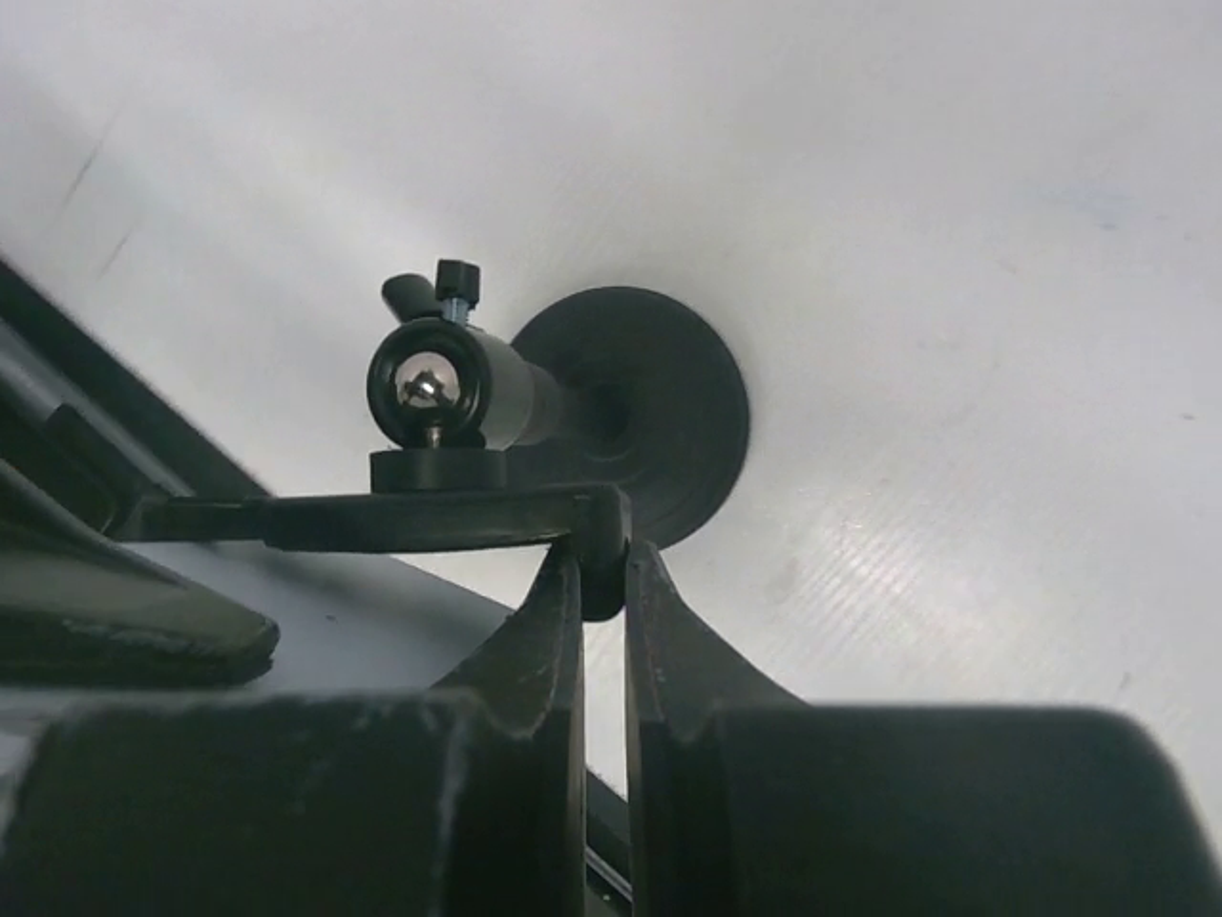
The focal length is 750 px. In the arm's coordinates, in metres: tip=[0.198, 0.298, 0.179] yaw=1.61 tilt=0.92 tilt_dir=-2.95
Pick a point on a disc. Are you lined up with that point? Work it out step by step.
Disc: pixel (652, 377)
Where the gripper would land if lowered straight down: (688, 518)
Gap right in the image ≈ -0.014 m
Gap up in the image ≈ 0.057 m
Image right, in the arm's axes = (cos(yaw), sin(yaw)) = (cos(1.61), sin(1.61)) = (-0.039, 0.999)
Image up, in the arm's axes = (-sin(yaw), cos(yaw)) = (-0.999, -0.039)
Move = gap right × image right + gap up × image up = -0.014 × (-0.039, 0.999) + 0.057 × (-0.999, -0.039) = (-0.056, -0.016) m
Goal = tip + move = (0.198, 0.298) + (-0.056, -0.016) = (0.142, 0.282) m
Distance to move = √((-0.056)² + (-0.016)²) = 0.058 m
Lined up (within 0.02 m)? 0.058 ≥ 0.02, so no
